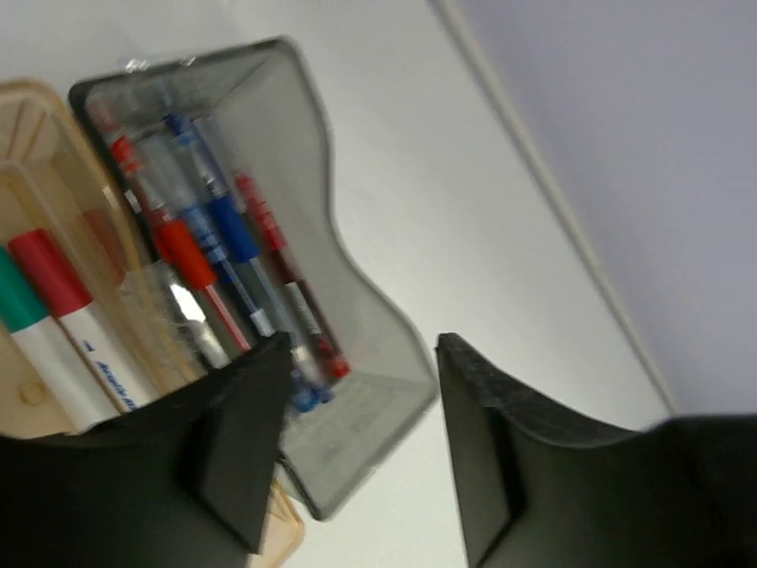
Q: How far left or right should I steer the arm to line up with the tan container at (41,155)?
[a] right by 10 cm [b] left by 10 cm
A: [b]
Q: Would moving the gripper 2 cm in its pointing direction leave it still before the tan container at (41,155)?
[a] Yes [b] No
A: [a]
Q: Figure out whether the red-capped marker at (75,302) lies left or right of the hand.
[a] right [b] left
A: [b]
Q: Along the approach direction, how far must the gripper still advance to reach the smoky grey container at (356,272)?
[a] 9 cm [b] 5 cm [c] 14 cm
A: [b]
